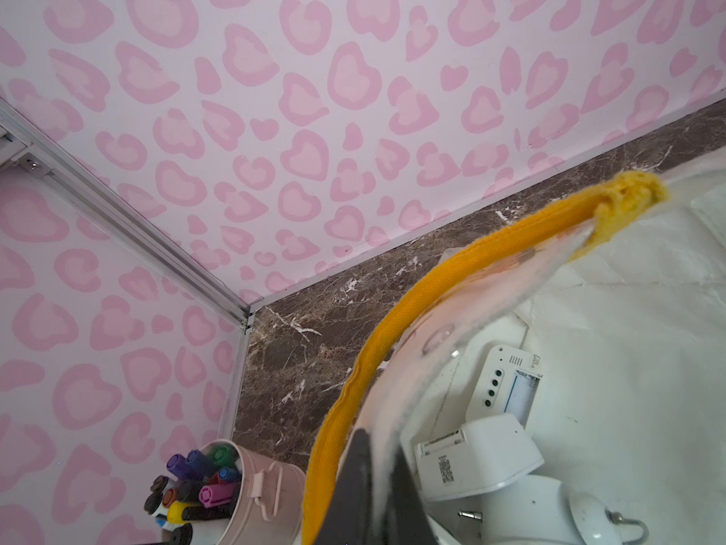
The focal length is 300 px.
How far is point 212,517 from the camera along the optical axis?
0.865ft

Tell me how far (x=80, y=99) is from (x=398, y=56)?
403 mm

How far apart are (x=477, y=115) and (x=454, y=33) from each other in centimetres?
10.6

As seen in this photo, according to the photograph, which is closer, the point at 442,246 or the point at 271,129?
the point at 271,129

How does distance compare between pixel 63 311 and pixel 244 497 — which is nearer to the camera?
pixel 244 497

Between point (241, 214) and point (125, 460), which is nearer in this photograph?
point (125, 460)

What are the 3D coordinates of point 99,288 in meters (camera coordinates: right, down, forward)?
(-0.372, 0.021, 0.446)

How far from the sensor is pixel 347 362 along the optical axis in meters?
0.444

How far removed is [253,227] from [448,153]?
0.349 meters

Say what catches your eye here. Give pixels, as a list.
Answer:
- white digital clock (509,392)

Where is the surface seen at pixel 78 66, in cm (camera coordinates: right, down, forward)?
(-33.6, -22.9, 37.3)

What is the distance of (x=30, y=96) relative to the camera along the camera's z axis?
390mm

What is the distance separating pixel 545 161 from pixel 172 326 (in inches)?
26.66

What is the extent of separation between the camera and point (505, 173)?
50.5cm

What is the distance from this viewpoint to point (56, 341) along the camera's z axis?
38.5 centimetres

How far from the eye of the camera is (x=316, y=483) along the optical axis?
0.230 feet

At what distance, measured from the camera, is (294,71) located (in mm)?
391

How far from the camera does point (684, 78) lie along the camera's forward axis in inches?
16.67
